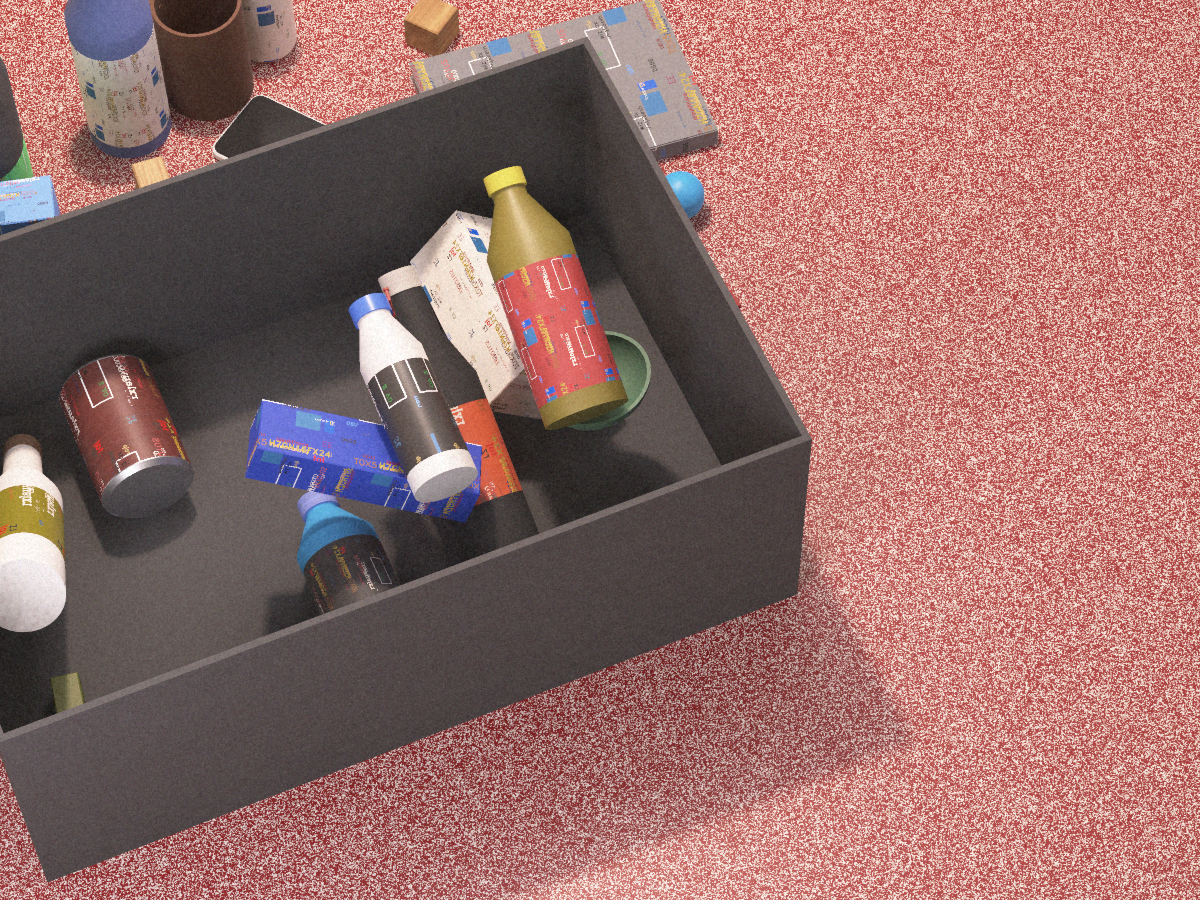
Looking through the camera, the box seen at 342,460 is about 234 cm away.
From the lens, the mug seen at 203,56 is about 264 cm away.
A straight line from point 851,673 to the mug seen at 203,56 would be 74 cm long.
The segment joining the bottle seen at 410,403 and the box seen at 342,460 has a length of 7 cm.
In this image, the depth of point 203,88 is roughly 267 cm.
The bottle seen at 410,403 has a depth from the camera of 233 cm.
